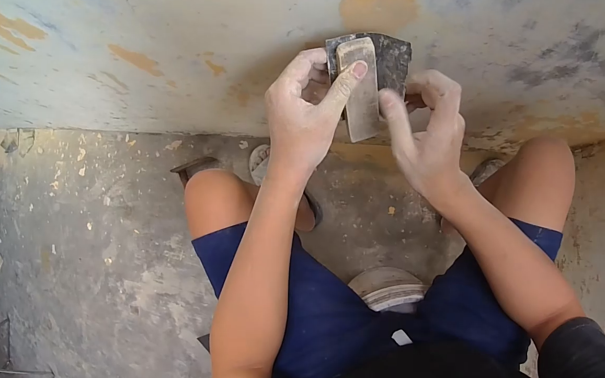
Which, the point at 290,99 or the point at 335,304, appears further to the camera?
the point at 335,304

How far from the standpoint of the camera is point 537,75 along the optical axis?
31.9 centimetres

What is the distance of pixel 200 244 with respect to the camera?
16.08 inches

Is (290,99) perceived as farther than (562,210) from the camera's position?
No

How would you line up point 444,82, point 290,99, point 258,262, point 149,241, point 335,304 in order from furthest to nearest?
point 149,241
point 335,304
point 258,262
point 290,99
point 444,82

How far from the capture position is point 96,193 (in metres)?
1.018

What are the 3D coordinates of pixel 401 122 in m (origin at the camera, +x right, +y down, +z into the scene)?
(0.098, -0.066, 0.305)

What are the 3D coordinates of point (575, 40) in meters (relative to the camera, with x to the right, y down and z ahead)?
(0.281, -0.153, 0.218)

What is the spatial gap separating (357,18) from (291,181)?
176 millimetres

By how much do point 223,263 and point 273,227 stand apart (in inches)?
4.72

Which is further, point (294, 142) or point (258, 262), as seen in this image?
point (258, 262)

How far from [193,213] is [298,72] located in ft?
0.736

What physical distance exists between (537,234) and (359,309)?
0.930ft

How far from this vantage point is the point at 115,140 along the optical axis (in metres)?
1.010

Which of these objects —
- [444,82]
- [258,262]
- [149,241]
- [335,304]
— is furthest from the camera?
[149,241]

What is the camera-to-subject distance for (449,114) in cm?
27.1

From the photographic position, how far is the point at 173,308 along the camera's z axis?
0.959 metres

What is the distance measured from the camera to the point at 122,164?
100.6cm

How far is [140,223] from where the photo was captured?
0.982 meters

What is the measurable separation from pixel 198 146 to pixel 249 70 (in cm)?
56.2

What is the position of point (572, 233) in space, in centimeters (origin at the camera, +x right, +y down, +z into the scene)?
(70.0, 13.3, 61.9)

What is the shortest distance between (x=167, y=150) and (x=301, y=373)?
82.2 cm

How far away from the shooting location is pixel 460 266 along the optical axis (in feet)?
1.489
